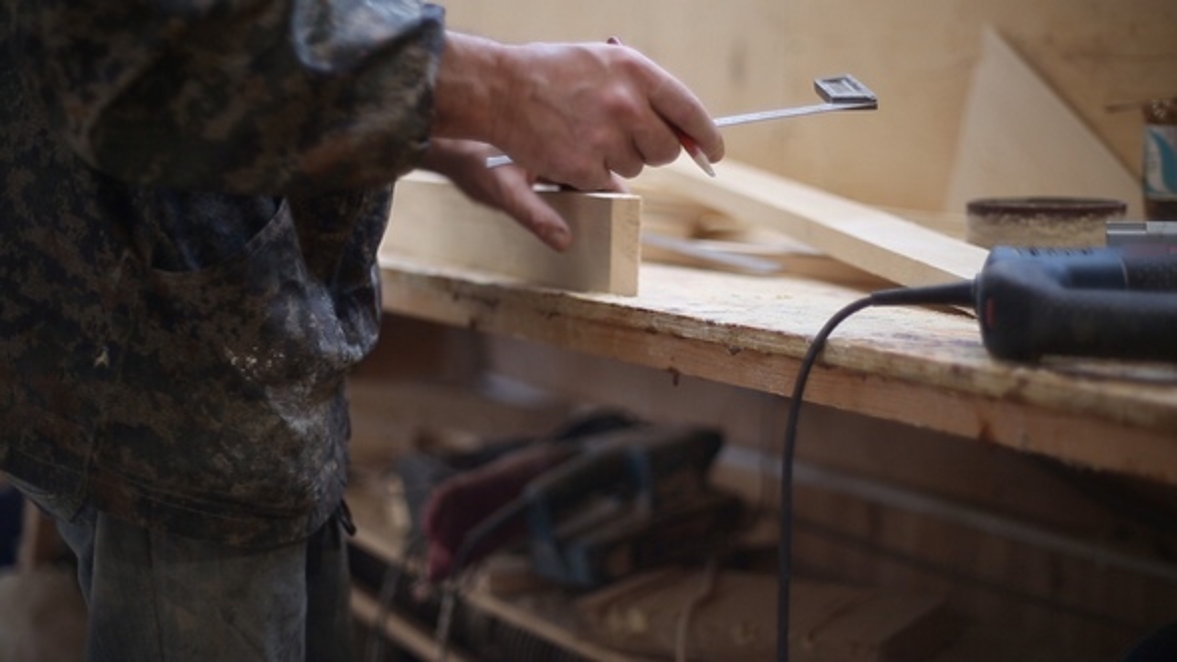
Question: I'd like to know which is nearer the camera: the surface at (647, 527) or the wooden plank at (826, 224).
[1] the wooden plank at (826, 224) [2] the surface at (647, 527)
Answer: [1]

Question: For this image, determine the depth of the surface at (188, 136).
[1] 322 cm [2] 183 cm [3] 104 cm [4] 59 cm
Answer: [3]

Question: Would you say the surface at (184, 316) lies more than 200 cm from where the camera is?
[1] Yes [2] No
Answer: [2]

